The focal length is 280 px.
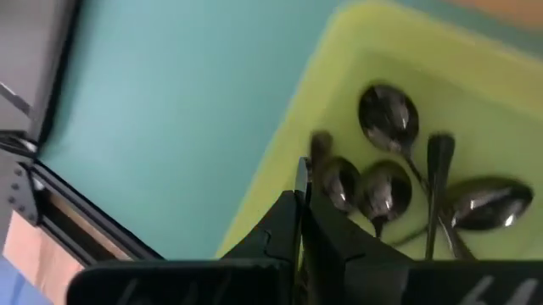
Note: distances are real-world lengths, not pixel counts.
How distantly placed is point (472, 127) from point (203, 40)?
237 millimetres

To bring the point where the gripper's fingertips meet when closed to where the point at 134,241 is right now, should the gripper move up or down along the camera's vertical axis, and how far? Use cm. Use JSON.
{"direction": "down", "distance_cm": 7.8}

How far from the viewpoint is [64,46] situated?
31.2 cm

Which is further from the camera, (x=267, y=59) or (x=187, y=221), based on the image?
(x=187, y=221)

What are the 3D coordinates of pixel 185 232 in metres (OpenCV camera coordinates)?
(-0.092, 0.081, 0.286)

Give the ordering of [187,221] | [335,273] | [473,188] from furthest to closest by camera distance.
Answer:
[187,221] → [473,188] → [335,273]

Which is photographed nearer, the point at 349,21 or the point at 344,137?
the point at 349,21

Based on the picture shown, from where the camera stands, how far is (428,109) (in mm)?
200

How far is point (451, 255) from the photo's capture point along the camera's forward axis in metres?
0.201

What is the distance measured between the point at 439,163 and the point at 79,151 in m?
0.377

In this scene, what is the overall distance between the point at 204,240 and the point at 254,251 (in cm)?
23.7

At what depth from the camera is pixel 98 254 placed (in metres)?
0.322

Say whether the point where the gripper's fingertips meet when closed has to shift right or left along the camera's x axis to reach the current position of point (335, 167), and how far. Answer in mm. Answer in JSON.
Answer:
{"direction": "right", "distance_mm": 37}

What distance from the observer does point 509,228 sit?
0.619 feet

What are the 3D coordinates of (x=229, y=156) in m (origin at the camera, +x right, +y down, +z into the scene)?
(-0.042, 0.001, 0.262)

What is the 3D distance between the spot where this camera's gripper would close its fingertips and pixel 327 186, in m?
0.108

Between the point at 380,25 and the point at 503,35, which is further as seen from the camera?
the point at 503,35

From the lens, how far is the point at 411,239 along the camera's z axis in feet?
0.688

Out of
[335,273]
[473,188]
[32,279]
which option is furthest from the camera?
[32,279]

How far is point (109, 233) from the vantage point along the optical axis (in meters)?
0.314

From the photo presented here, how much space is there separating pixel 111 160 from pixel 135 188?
4.5 cm

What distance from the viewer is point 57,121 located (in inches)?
13.27

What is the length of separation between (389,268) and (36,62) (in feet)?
1.443

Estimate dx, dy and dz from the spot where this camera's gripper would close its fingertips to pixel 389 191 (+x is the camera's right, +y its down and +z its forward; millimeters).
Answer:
(72, 7, 84)

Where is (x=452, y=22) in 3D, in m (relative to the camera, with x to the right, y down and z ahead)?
(0.128, -0.095, 0.194)

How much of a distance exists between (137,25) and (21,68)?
0.182m

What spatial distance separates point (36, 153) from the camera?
34.0 centimetres
